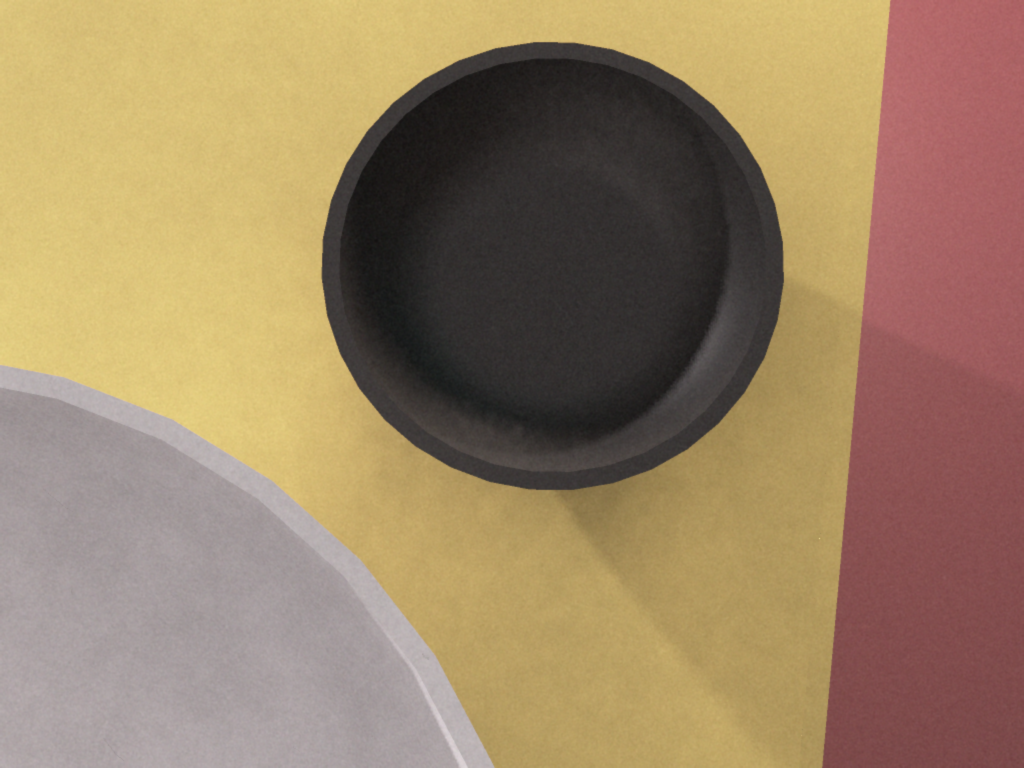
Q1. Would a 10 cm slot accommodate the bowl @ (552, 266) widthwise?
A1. Yep

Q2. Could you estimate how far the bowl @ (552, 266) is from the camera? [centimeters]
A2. 25.1 cm

